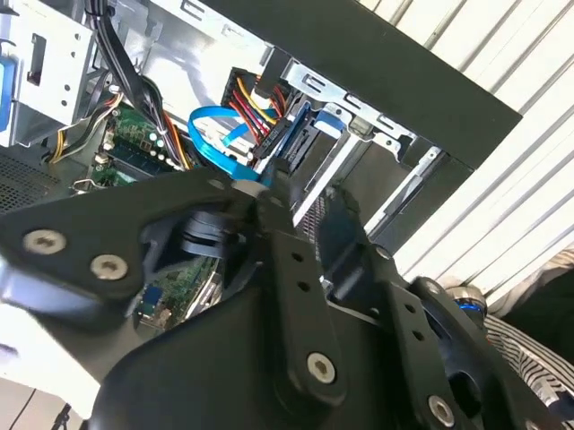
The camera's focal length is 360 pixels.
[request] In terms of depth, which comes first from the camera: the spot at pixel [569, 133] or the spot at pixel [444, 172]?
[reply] spot at pixel [444, 172]
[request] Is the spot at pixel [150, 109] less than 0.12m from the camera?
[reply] No.
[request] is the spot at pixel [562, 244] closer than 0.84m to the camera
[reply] Yes.
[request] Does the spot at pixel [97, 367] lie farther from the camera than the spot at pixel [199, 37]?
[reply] No.
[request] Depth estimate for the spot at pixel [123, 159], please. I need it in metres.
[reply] 0.356
